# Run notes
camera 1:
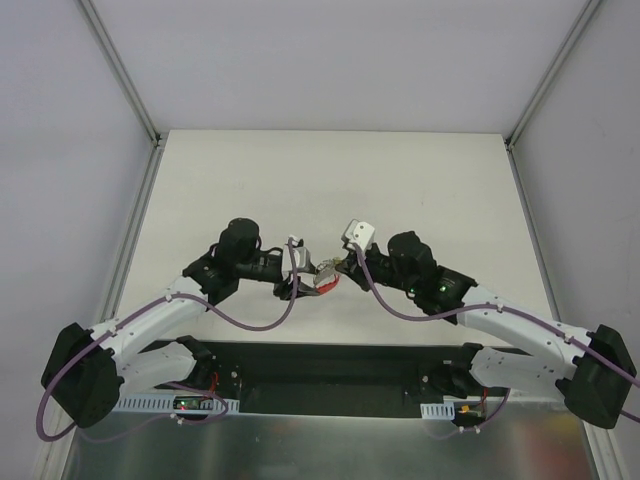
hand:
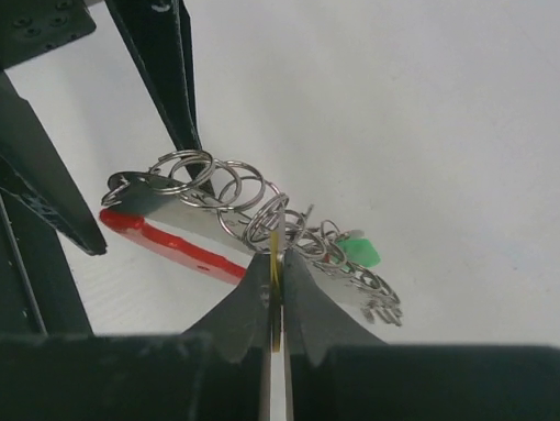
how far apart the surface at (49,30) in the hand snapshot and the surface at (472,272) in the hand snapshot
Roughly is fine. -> Around 30 centimeters
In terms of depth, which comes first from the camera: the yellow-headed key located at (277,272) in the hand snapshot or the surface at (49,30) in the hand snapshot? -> The yellow-headed key located at (277,272) in the hand snapshot
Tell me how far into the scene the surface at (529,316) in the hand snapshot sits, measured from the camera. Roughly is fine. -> Around 31 centimeters
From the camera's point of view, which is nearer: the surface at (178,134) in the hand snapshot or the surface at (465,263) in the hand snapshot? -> The surface at (178,134) in the hand snapshot
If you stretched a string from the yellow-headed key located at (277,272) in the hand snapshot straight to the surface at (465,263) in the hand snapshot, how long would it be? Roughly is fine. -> Around 24 centimeters
